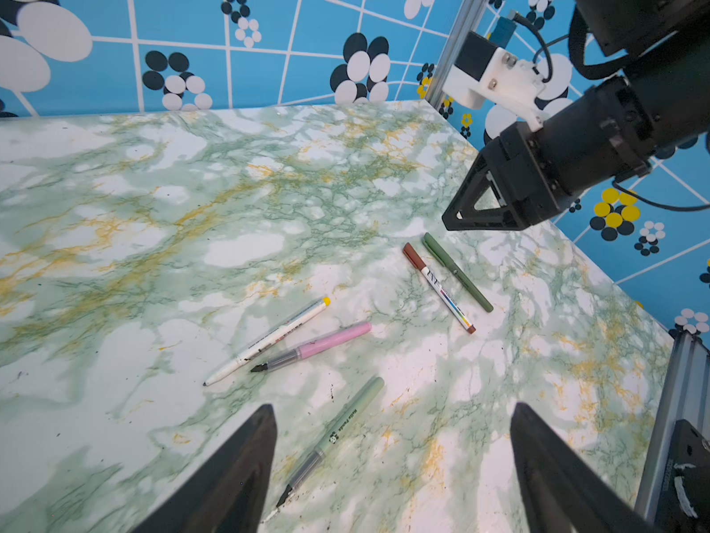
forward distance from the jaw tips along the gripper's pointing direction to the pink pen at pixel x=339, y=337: 17.2 centimetres
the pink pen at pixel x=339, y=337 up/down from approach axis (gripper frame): Down: 12.4 centimetres
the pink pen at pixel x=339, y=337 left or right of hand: Left
